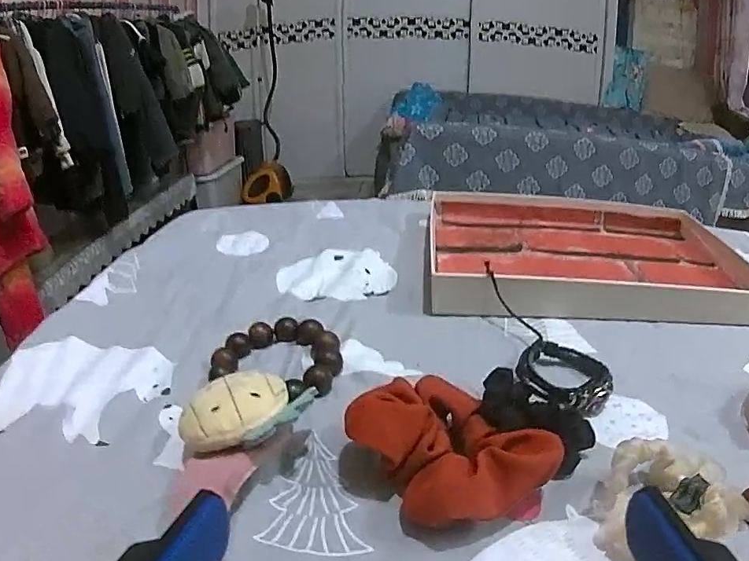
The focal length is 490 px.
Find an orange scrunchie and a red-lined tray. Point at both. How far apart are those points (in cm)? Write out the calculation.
Orange scrunchie: at (451, 469), depth ≈ 20.5 cm
Red-lined tray: at (561, 256), depth ≈ 48.6 cm
Difference in the image plane ≈ 19.8 cm
Depth difference = 48.6 − 20.5 = 28.1 cm
Distance = √(difference in the image plane² + depth difference²) = √(19.8² + 28.1²) = 34.4 cm
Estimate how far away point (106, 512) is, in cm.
20.4
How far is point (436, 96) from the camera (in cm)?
287.1
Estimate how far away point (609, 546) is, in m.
0.201
